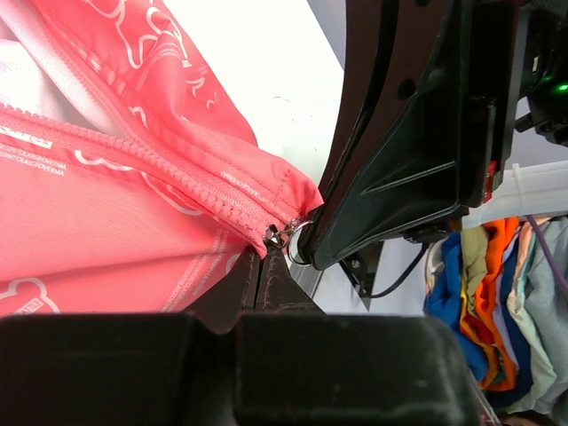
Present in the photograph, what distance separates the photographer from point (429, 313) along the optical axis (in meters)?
0.711

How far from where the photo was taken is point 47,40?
0.203 metres

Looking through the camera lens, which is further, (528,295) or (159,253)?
(528,295)

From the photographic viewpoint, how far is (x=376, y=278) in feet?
1.834

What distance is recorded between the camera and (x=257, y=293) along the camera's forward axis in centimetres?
9.3

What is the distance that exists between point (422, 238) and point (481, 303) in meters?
0.304

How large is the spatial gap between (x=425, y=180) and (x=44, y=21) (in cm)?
23.3

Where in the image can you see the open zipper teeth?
[174, 169]

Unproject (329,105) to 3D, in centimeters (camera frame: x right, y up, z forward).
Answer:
(8.4, 17.8, 55.8)

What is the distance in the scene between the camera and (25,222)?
16.8 centimetres

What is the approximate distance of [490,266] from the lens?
2.188 feet

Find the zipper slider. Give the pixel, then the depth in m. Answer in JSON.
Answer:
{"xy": [286, 237], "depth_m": 0.144}

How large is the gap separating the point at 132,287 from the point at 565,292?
0.705 metres

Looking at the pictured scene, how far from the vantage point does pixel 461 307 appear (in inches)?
26.55

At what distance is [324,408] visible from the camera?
0.029 metres

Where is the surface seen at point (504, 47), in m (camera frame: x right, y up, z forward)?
(0.091, 0.068, 0.138)

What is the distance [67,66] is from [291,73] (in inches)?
13.35

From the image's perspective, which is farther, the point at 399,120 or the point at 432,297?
the point at 432,297

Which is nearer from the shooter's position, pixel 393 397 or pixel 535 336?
pixel 393 397
